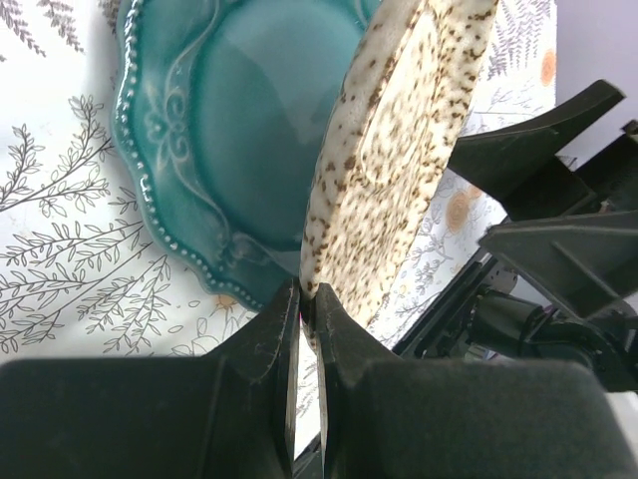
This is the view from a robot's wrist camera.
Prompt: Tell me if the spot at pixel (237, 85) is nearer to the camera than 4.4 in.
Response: no

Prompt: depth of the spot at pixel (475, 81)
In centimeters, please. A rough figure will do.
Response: about 17 cm

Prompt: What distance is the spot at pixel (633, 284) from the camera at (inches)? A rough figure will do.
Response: about 8 in

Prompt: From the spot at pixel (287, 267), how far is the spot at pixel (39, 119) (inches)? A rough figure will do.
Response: about 5 in

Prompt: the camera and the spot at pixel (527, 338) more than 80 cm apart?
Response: no

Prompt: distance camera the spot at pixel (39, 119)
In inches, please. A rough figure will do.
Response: about 6 in

